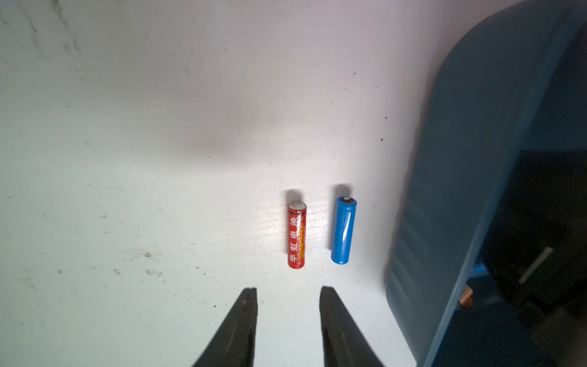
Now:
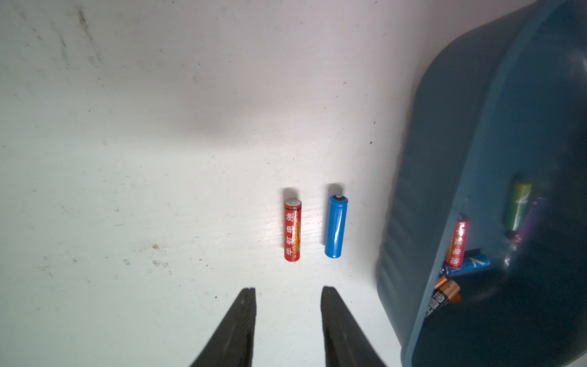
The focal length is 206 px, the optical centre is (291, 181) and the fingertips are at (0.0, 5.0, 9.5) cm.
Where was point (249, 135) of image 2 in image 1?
[248, 133]
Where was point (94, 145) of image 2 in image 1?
[75, 145]
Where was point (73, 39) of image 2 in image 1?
[44, 24]
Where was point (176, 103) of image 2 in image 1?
[166, 98]
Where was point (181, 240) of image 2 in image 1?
[175, 248]
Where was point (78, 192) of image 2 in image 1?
[59, 198]
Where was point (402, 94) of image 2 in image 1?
[417, 85]
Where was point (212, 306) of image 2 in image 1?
[211, 316]
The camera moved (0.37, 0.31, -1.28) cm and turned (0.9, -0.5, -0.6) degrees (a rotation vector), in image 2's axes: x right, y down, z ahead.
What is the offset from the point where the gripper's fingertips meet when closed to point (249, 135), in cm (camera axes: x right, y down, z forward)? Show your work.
In image 1: (248, 133)
Lens distortion: small
Without the rotation = (248, 133) rotated by (-0.9, 0.5, 0.6) degrees = (251, 136)
Disparity in x = 251 - 249 = 2 px, too small to triangulate
Estimated depth ~ 14.0 cm
Right of the camera ~ -2.8 cm
Down from the camera ~ -2.9 cm
Offset = (right, down, depth) - fingertips = (-2.8, -2.9, 14.0) - (0.0, 5.0, 9.5) = (-2.8, -7.9, 4.5) cm
Between the fingers? no
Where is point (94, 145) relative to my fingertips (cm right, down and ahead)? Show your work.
In image 1: (75, 145)
Lens distortion: small
Without the rotation = (75, 145) rotated by (-0.9, 0.5, 0.6) degrees = (80, 146)
Disparity in x = 80 - 94 = -14 px
Pixels from centre = 80 - 291 = -211 px
Depth = (focal length * move right - pixels from centre * move ahead) / disparity = (206 * 0.37 - (-211) * (-1.28)) / (-14) = (76.22 - 270.08) / (-14) = -193.86 / (-14) = 13.8 cm
Right of the camera ~ -13.3 cm
Down from the camera ~ -2.3 cm
Offset = (right, down, depth) - fingertips = (-13.3, -2.3, 13.8) - (0.0, 5.0, 9.5) = (-13.3, -7.3, 4.3) cm
Between the fingers? no
